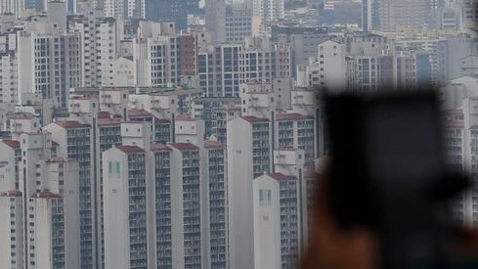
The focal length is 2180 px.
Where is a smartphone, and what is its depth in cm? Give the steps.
Pixel: (392, 172)
Edge pixels: (368, 94), (422, 267)
Apparent span = sqrt((422 - 368)^2 + (267 - 94)^2) = 181 px
Physical span: about 15.0 cm
Distance from the camera = focal length * physical span / apparent span = 2180 * 15.0 / 181 = 180.7 cm
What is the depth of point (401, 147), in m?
1.82
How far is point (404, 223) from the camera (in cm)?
177.7
